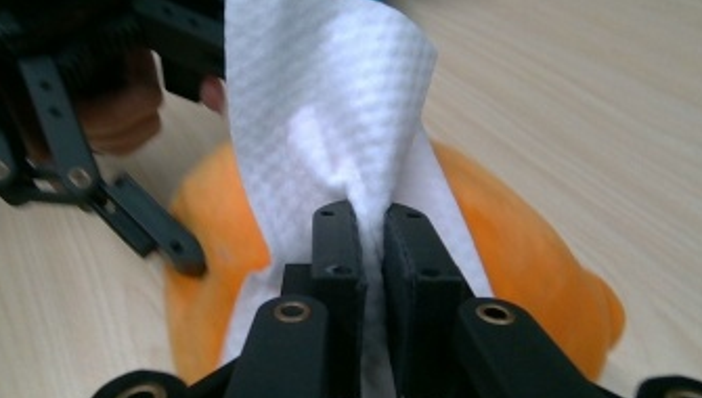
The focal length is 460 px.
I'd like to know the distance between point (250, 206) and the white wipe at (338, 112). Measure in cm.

3.4 cm

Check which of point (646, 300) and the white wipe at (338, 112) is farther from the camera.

point (646, 300)

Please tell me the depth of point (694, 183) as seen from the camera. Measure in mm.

252 mm

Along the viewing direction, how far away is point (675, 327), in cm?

20.0 cm

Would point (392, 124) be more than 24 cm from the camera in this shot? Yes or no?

no

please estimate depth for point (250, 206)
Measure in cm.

11.9 cm

